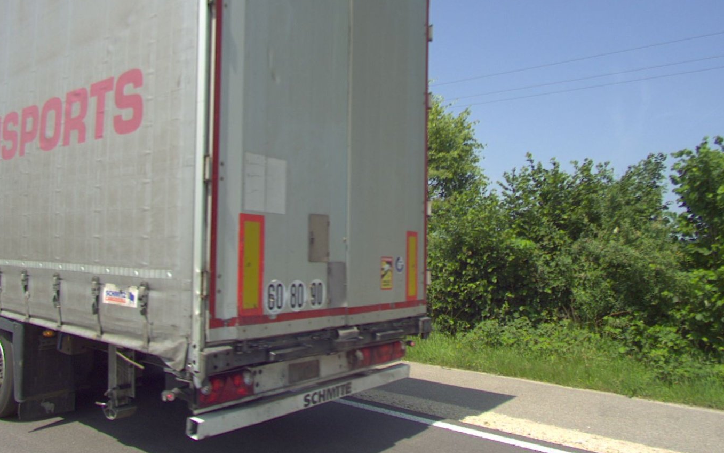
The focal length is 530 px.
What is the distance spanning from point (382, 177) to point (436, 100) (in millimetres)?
339

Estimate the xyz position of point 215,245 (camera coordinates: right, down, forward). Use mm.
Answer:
(-707, 89, 2505)

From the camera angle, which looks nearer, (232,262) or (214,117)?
(232,262)

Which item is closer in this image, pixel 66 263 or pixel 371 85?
pixel 371 85

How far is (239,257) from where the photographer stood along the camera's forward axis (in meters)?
2.38

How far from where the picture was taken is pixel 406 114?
6.71ft

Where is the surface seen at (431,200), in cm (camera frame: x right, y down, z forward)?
(25, -9, 196)

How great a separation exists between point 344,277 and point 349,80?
2.56 feet

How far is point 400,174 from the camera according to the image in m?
2.06

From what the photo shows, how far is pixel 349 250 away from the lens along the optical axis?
2.15m

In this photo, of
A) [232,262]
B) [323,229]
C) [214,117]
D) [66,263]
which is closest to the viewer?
[323,229]

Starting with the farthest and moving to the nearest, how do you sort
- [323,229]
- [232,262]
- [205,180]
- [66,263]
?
[66,263] → [205,180] → [232,262] → [323,229]

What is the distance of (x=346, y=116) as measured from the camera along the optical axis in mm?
2207

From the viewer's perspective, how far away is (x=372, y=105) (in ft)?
6.94

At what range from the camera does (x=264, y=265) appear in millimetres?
2316

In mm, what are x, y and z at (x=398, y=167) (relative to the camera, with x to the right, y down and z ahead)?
(137, -218, 2060)

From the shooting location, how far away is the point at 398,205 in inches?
80.2

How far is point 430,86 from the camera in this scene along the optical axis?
2001 millimetres

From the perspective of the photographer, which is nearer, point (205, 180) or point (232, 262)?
point (232, 262)

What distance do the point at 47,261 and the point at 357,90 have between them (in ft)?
9.05

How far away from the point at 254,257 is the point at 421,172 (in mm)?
844

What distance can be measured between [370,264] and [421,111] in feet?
1.96

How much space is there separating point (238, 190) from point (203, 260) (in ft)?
1.24
